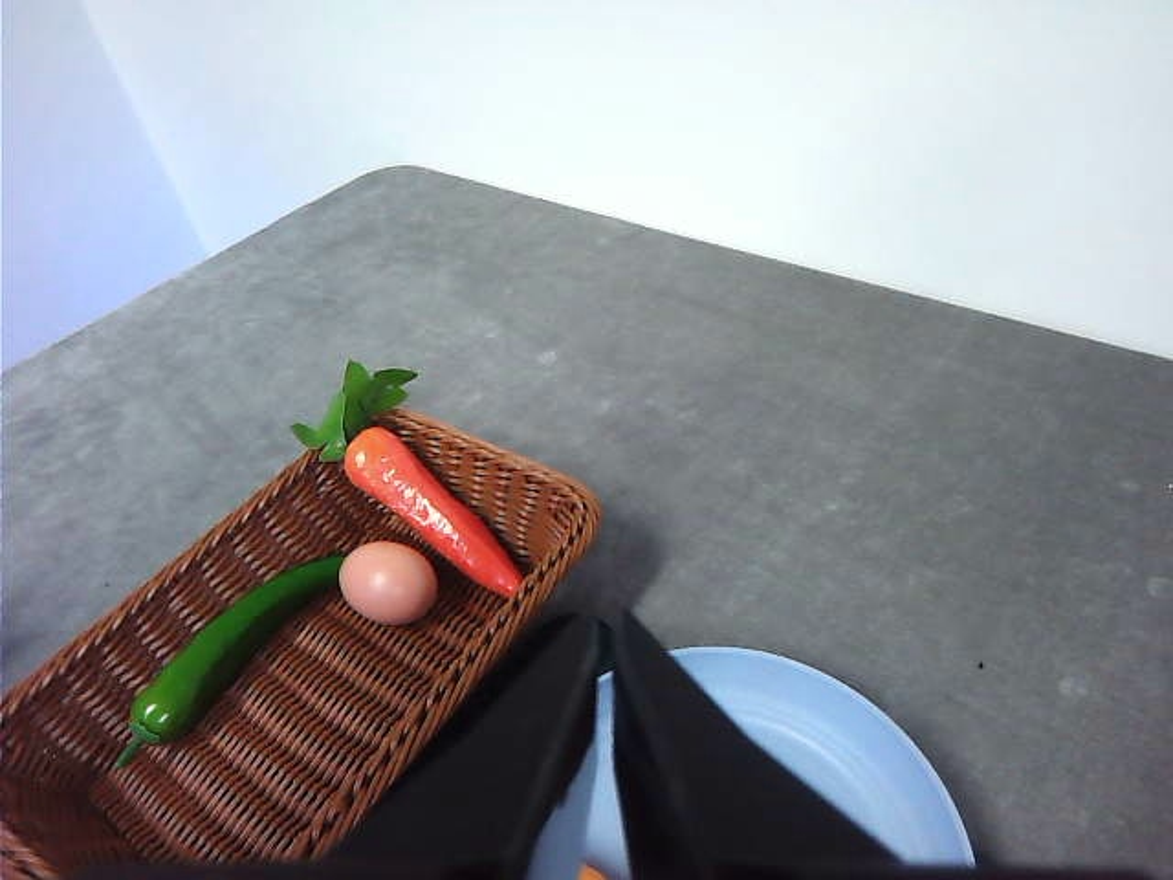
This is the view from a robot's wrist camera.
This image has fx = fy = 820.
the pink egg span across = 5.1 cm
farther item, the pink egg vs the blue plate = the pink egg
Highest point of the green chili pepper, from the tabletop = 5.4 cm
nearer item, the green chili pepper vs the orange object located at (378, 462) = the green chili pepper
